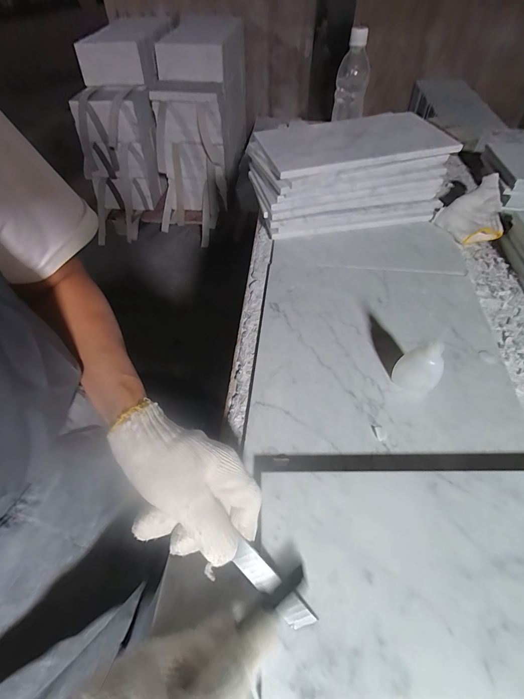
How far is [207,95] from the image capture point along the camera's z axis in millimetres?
1492

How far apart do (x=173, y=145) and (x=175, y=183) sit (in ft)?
0.552

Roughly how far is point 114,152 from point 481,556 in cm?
195.8

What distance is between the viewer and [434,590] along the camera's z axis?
0.795ft

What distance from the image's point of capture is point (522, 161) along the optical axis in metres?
0.737

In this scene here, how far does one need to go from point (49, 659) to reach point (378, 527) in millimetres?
286

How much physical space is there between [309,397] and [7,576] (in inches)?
11.43

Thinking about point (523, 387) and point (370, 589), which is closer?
point (370, 589)

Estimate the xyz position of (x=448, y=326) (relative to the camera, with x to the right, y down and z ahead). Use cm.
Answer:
(25.1, -3.1, 42.4)

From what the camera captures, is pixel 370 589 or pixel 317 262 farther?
pixel 317 262

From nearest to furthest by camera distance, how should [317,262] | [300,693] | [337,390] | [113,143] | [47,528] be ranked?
1. [300,693]
2. [47,528]
3. [337,390]
4. [317,262]
5. [113,143]

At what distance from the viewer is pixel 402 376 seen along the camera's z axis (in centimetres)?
35.8

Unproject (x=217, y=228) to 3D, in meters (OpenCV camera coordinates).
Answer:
(-0.243, -0.660, 1.719)

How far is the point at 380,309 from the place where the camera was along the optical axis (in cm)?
44.6

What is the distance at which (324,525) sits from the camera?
269 mm

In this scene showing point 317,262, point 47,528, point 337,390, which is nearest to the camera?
point 47,528

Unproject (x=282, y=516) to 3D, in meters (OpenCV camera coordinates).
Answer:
(0.018, 0.146, 0.274)

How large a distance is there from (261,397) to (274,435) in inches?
1.80

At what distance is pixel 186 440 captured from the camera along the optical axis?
9.72 inches

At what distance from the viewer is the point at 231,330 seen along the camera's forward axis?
169.0cm

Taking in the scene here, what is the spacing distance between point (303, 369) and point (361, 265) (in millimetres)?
218

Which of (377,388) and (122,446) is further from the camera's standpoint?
(377,388)

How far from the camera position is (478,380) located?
1.232 feet
